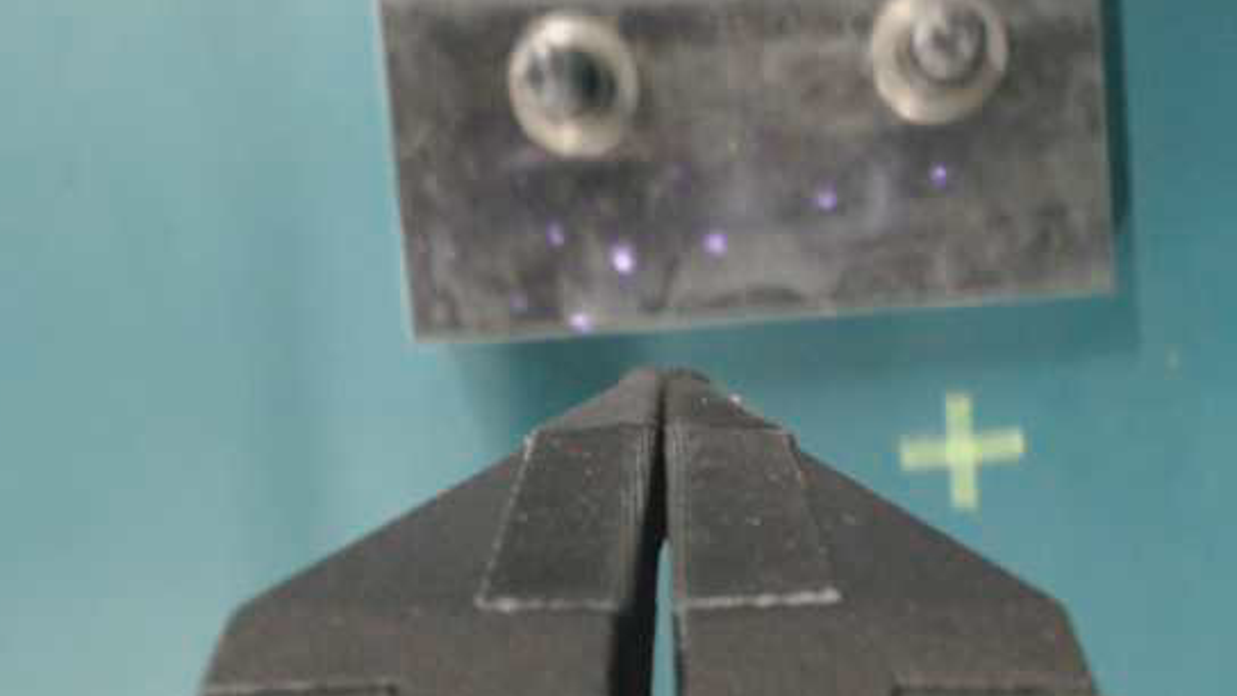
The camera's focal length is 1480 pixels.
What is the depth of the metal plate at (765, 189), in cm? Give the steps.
True span ≈ 14.5 cm
Edges: (392, 102), (1099, 44)
Span in pixels = sqrt((1099 - 392)^2 + (102 - 44)^2) = 709 px
Depth = focal length * true span / span in pixels = 1480 * 14.5 / 709 = 30.3 cm
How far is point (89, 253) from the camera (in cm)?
34.4
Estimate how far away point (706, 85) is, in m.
0.30
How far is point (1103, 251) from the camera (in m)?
0.30
